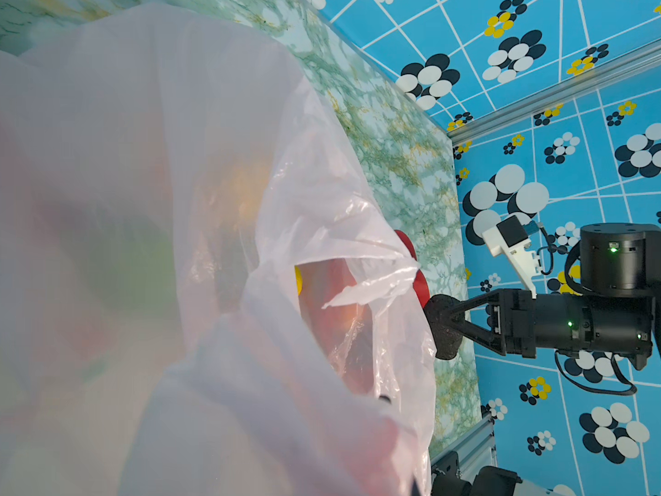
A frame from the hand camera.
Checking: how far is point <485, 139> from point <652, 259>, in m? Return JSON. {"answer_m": 0.715}
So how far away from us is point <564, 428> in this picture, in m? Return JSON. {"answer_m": 0.655}
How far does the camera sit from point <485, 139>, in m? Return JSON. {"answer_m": 0.867}
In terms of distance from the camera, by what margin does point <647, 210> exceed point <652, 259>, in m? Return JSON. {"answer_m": 0.337}
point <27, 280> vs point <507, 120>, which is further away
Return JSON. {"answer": "point <507, 120>"}
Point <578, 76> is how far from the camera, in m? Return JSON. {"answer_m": 0.672}
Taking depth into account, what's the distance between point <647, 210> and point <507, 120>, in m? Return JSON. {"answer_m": 0.385}
